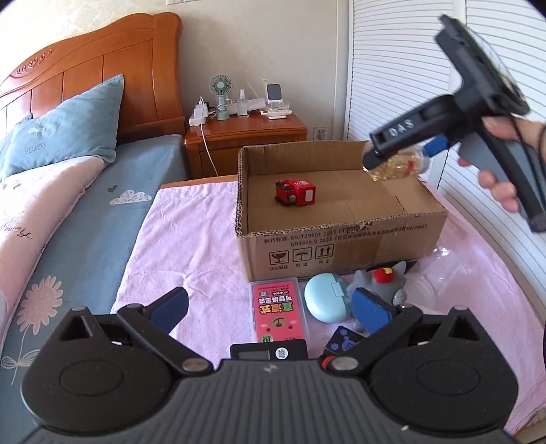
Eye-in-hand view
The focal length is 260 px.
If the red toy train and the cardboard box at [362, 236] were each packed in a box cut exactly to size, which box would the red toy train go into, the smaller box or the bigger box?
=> the smaller box
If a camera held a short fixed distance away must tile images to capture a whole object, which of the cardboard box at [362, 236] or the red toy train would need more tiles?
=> the cardboard box
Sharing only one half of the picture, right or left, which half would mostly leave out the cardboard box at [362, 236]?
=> left
